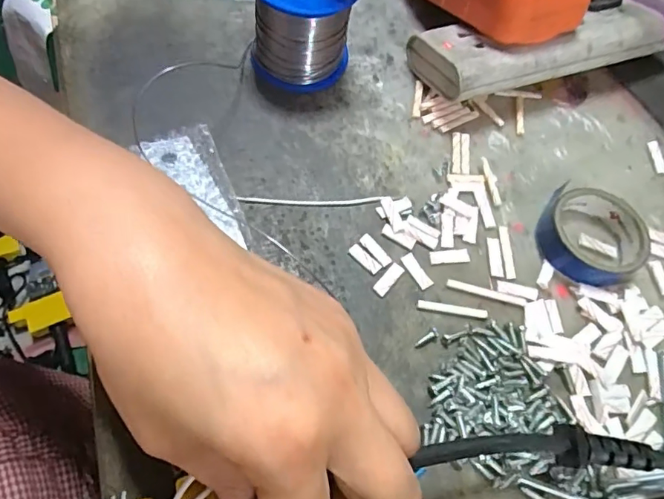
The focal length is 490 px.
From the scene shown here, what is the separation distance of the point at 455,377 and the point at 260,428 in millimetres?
143

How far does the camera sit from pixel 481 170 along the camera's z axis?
0.30 meters

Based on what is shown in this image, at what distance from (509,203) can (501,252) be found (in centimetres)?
3.5

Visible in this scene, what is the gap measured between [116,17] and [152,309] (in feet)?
0.91

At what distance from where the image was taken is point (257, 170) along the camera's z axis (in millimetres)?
286

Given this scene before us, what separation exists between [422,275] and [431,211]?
0.132 feet

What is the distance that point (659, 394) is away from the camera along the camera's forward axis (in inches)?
10.29

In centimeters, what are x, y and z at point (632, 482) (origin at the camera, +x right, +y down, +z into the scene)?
(13.4, 10.4, 23.7)

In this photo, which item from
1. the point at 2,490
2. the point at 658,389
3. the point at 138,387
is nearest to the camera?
the point at 138,387

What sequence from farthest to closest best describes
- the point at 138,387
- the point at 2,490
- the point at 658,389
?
the point at 2,490 → the point at 658,389 → the point at 138,387

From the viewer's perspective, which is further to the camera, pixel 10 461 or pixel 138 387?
pixel 10 461

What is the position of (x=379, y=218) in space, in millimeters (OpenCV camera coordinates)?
(27, -18, 284)

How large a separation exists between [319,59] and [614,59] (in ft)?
0.63

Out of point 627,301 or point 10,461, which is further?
point 10,461

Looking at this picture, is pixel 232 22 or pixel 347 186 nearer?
pixel 347 186

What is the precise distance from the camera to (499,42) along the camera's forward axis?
0.30 meters

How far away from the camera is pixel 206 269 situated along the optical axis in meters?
0.15

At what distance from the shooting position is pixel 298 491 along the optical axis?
137 millimetres

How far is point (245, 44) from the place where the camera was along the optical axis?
0.32m

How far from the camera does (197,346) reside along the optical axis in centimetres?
13.4

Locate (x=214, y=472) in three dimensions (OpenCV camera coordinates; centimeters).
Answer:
(-3.9, 7.2, 16.0)

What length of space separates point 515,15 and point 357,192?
13.1 cm

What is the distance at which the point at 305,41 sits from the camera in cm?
28.2
